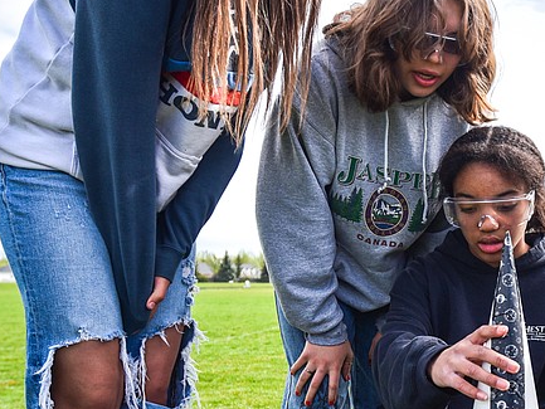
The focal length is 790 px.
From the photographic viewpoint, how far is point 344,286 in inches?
109

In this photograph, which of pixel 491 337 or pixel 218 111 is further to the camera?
pixel 218 111

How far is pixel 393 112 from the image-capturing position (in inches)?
105

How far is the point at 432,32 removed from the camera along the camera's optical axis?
238 cm

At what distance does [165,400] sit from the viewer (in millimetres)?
2492

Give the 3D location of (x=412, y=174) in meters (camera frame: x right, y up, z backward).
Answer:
(0.47, 0.10, -2.66)

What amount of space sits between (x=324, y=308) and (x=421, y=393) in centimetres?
62

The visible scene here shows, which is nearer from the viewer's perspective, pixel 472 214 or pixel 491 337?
pixel 491 337

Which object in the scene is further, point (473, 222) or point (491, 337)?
point (473, 222)

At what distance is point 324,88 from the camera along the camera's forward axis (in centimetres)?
262

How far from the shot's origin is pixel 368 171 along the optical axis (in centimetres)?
266

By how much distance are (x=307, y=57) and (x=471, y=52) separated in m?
0.52

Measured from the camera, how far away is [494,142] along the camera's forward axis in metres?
2.37

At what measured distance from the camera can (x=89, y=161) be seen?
2103 mm

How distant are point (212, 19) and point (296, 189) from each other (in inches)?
28.2

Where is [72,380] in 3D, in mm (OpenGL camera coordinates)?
(-508, -464, -2178)

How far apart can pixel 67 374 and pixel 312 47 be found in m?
1.14

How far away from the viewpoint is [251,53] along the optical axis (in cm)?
221

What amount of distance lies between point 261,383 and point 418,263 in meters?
6.53

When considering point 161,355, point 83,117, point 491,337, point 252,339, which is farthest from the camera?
point 252,339

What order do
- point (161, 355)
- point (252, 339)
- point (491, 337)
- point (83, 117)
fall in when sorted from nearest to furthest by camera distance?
1. point (491, 337)
2. point (83, 117)
3. point (161, 355)
4. point (252, 339)

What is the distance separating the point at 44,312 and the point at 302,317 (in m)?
0.81

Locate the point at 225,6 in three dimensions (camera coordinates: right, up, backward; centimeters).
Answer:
(-10, 47, -206)
